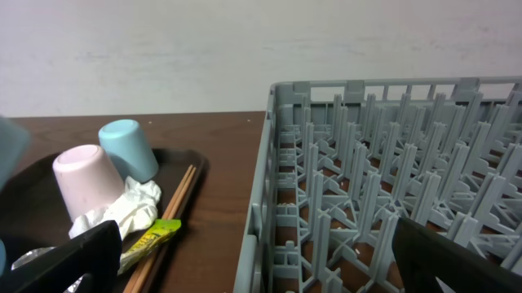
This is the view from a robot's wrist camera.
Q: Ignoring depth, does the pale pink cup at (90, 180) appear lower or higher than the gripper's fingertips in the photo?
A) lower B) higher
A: B
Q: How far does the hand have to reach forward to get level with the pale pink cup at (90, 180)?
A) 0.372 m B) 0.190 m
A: B
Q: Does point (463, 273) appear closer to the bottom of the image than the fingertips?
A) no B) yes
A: B
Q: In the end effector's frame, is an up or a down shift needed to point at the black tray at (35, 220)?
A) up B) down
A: B
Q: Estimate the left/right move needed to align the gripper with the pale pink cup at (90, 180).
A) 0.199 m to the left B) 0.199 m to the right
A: A
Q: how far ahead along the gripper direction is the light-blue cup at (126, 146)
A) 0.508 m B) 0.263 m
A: B
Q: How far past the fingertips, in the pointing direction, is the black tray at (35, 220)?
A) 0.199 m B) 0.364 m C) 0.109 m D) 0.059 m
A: A
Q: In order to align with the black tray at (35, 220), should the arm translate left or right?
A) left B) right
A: A
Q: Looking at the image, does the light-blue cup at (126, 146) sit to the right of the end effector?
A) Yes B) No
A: B
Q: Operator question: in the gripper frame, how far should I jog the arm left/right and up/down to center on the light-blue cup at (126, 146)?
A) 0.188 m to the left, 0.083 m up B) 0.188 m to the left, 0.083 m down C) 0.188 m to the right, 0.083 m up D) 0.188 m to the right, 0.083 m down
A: B
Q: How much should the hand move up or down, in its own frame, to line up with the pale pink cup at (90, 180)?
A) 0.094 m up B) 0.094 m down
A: B
